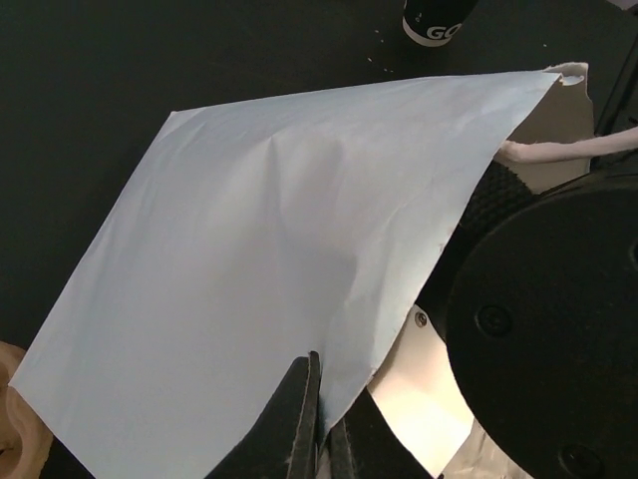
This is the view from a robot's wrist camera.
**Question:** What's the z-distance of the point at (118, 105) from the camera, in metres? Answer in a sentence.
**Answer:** Looking through the camera, the point at (118, 105) is about 0.382m away.

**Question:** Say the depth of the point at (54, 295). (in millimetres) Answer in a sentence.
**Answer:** Seen from the camera, the point at (54, 295) lies at a depth of 327mm.

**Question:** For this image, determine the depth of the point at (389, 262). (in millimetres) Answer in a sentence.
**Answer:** Looking through the camera, the point at (389, 262) is about 98mm away.

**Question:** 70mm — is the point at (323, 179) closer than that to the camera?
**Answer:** no

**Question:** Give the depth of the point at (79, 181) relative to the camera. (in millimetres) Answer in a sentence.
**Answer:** In this image, the depth of the point at (79, 181) is roughly 357mm.

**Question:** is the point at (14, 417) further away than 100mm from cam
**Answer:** yes

